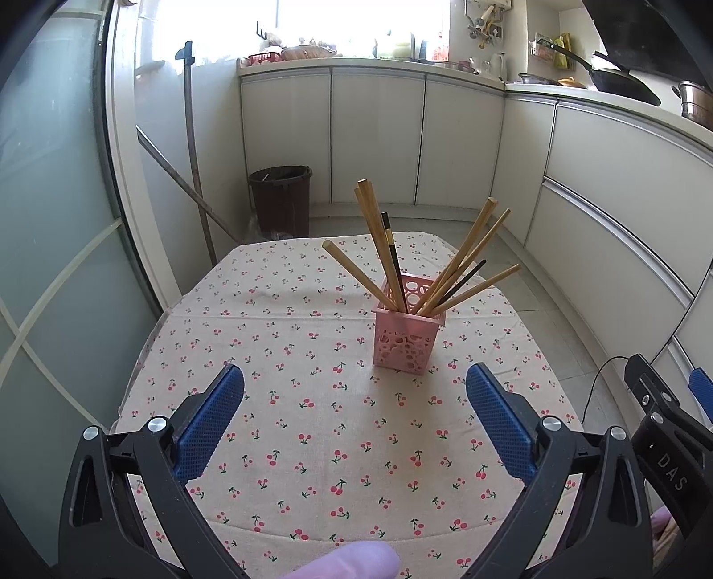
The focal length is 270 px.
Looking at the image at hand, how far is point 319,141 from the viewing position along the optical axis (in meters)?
1.067

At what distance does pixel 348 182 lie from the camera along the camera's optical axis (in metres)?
1.200

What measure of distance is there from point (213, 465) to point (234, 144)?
1.137 metres

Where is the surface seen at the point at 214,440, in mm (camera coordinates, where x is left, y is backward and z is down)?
(47, -72, 50)

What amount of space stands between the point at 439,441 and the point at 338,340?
19.1 cm

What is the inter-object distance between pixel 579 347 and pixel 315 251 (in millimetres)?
866

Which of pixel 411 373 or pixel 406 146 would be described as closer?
pixel 411 373

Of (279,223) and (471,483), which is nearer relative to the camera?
(471,483)

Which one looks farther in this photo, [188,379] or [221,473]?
[188,379]

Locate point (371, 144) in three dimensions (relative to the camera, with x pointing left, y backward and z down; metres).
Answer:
(-0.067, -1.085, -0.645)

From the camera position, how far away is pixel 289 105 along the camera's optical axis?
95.3 cm

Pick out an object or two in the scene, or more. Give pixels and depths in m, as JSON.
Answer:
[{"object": "cherry-print tablecloth", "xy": [312, 423], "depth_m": 0.278}, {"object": "utensil holder", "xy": [404, 340], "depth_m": 0.301}]

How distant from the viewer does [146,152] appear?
43.0cm

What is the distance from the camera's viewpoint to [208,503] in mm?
185

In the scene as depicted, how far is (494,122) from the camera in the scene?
0.993m

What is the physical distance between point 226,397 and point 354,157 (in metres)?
1.214

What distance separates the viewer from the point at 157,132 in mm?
452

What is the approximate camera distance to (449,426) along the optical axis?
27.4 cm
